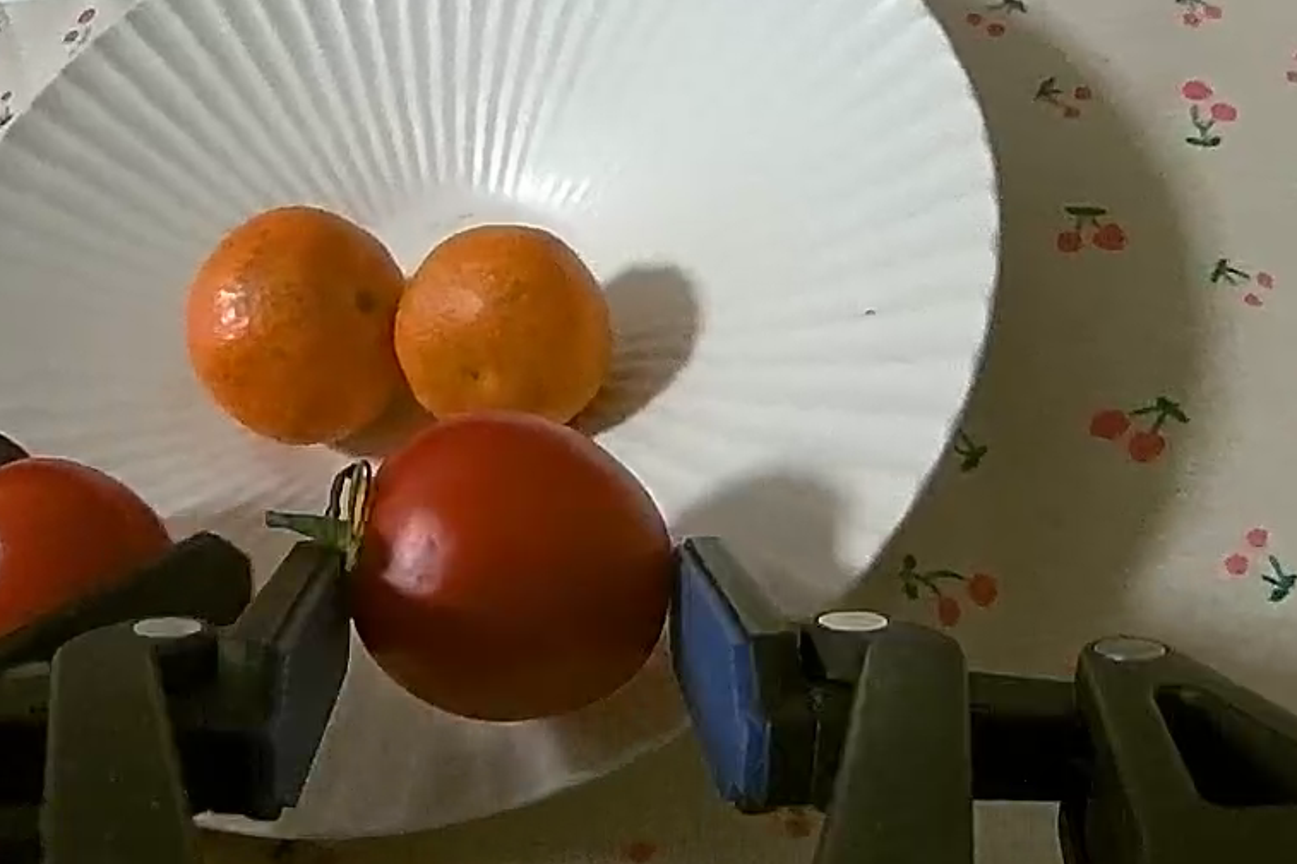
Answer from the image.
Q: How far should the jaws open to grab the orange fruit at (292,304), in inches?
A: Around 1.5 inches
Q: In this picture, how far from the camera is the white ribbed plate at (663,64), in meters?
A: Around 0.255 meters
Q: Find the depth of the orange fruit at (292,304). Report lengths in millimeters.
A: Around 221 millimeters
